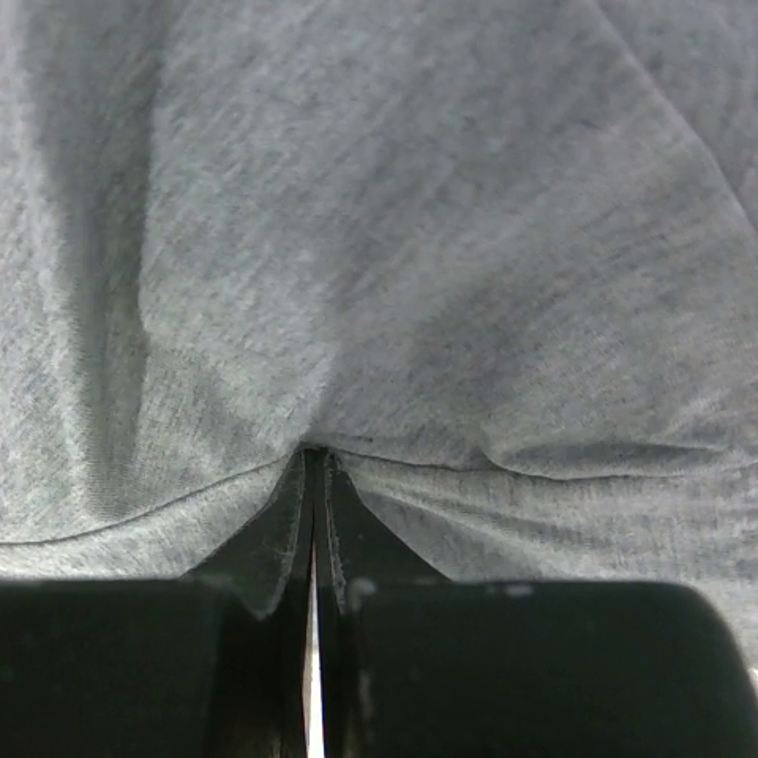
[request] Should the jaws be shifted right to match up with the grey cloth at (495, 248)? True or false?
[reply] true
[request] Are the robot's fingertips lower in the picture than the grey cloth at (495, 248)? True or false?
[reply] True.
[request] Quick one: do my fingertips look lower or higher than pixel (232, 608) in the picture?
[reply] The fingertips are higher in the picture.
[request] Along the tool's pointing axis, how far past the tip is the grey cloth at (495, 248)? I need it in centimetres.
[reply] 1.4 centimetres ahead.
